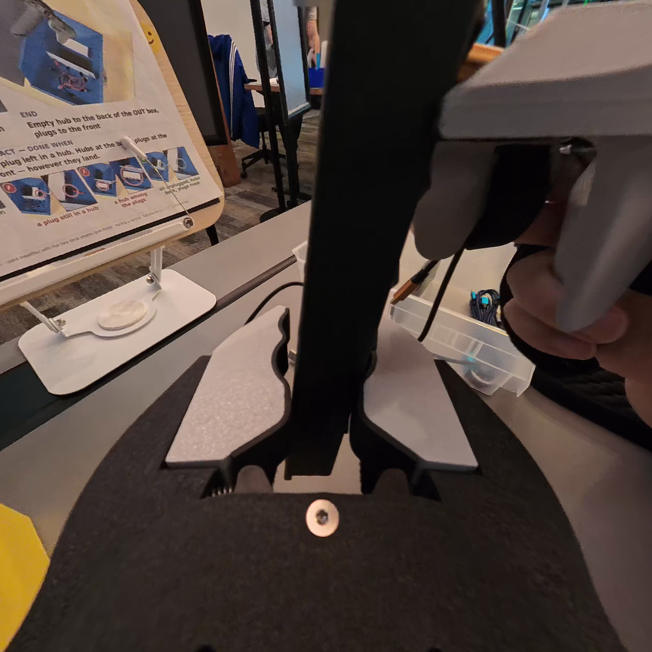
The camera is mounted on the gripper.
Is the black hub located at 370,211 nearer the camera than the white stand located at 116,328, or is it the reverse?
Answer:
black hub
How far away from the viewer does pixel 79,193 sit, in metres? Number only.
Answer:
0.261
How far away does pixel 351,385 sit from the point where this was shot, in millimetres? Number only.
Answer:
84
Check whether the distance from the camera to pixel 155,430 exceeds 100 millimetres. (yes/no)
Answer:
No.
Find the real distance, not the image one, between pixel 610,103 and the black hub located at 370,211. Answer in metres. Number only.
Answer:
0.036
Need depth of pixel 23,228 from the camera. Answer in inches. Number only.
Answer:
9.3
